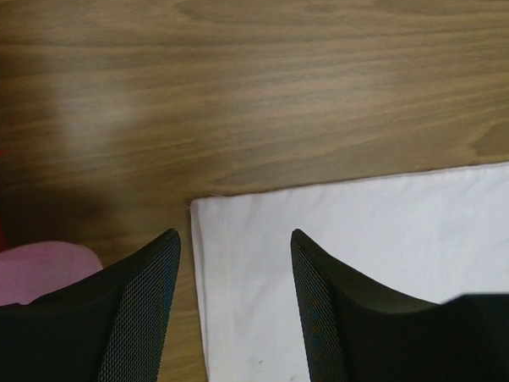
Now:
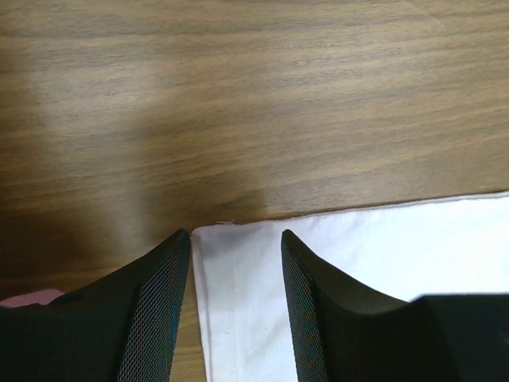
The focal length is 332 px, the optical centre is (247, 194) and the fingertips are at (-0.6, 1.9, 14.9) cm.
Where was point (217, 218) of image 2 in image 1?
[210, 192]
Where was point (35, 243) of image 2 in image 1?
[55, 213]
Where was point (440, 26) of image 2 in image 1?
[374, 43]
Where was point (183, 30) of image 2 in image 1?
[184, 42]
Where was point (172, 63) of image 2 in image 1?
[175, 67]
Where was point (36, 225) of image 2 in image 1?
[56, 198]
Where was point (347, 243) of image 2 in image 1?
[316, 213]
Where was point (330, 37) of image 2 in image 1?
[292, 50]
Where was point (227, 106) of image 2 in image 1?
[216, 101]
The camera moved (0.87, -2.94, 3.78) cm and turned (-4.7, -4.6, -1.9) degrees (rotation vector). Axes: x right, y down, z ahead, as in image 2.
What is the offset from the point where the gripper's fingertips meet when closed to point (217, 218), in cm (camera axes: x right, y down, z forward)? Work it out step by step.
Same point in image 1: (210, 192)
Lens distortion: small
With the camera's turn undone = (210, 192) rotated by (4.7, 4.6, 1.9) degrees = (237, 164)
Disparity in y = 164 - 218 = -54 px
Pixels from centre = 164 - 194 = -30 px
Depth = (focal length * move down - pixels from centre * move ahead) / disparity = (332 * (-2.94) - (-30) * 3.78) / (-54) = (-976.08 - (-113.4)) / (-54) = -862.68 / (-54) = 16.0 cm
Right of the camera = (x - centre x) * depth / focal length = (217 - 247) * 16.0 / 332 = -1.4 cm
Down from the camera = (y - centre y) * depth / focal length = (218 - 194) * 16.0 / 332 = 1.2 cm
Offset = (right, down, depth) - fingertips = (-1.4, 1.2, 16.0) - (-0.6, 1.9, 14.9) = (-0.8, -0.7, 1.1) cm
Would the fingertips close on that exact spot? maybe
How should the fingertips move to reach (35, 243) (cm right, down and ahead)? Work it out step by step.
Same point in image 1: (55, 213)
Lens distortion: small
With the camera's turn undone = (55, 213) rotated by (4.7, 4.6, 1.9) degrees = (89, 180)
Disparity in y = 180 - 243 = -63 px
Pixels from centre = 180 - 194 = -14 px
Depth = (focal length * move down - pixels from centre * move ahead) / disparity = (332 * (-2.94) - (-14) * 3.78) / (-63) = (-976.08 - (-52.92)) / (-63) = -923.16 / (-63) = 14.7 cm
Right of the camera = (x - centre x) * depth / focal length = (35 - 247) * 14.7 / 332 = -9.4 cm
Down from the camera = (y - centre y) * depth / focal length = (243 - 194) * 14.7 / 332 = 2.2 cm
Offset = (right, down, depth) - fingertips = (-9.4, 2.2, 14.7) - (-0.6, 1.9, 14.9) = (-8.8, 0.3, -0.2) cm
Would the fingertips close on that exact spot? no
